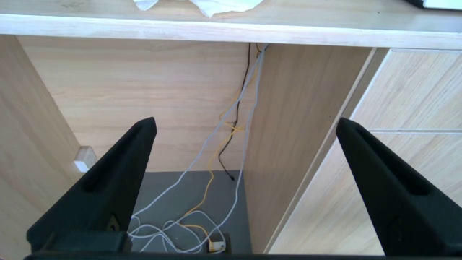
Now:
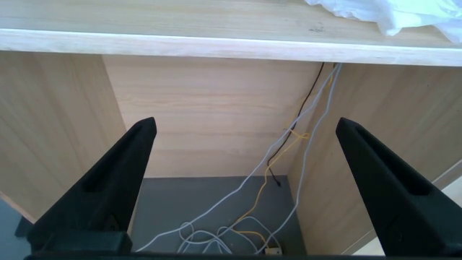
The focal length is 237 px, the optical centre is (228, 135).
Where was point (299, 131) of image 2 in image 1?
[243, 125]
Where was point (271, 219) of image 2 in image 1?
[219, 214]
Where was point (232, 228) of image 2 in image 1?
[179, 222]
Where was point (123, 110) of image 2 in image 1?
[59, 105]
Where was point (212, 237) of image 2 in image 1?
[157, 231]
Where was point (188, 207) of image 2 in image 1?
[138, 201]
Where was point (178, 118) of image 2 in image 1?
[117, 112]
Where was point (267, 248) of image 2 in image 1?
[210, 242]
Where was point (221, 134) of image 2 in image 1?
[164, 128]
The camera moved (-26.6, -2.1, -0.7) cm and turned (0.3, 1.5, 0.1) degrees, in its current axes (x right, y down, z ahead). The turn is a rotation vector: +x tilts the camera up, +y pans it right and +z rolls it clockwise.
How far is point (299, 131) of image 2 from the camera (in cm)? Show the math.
Match in image 1: (243, 125)
Lens distortion: small
Without the rotation = (243, 125) rotated by (-0.3, -1.5, -0.1) degrees = (237, 126)
Shift in x = 237 - 299 = -62 px
Pixels from centre = 237 - 228 = 9 px
Depth = (focal length * move right - pixels from centre * move ahead) / shift = (237 * (-26.6) - 9 * (-0.7)) / (-62) = (-6304.2 - (-6.3)) / (-62) = -6297.9 / (-62) = 101.6 cm
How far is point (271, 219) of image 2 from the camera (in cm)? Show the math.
Match in image 1: (219, 214)
Lens distortion: small
Without the rotation = (219, 214) rotated by (-0.3, -1.5, -0.1) degrees = (213, 216)
Shift in x = 213 - 271 = -58 px
Pixels from centre = 213 - 228 = -15 px
Depth = (focal length * move right - pixels from centre * move ahead) / shift = (237 * (-26.6) - (-15) * (-0.7)) / (-58) = (-6304.2 - 10.5) / (-58) = -6314.7 / (-58) = 108.9 cm
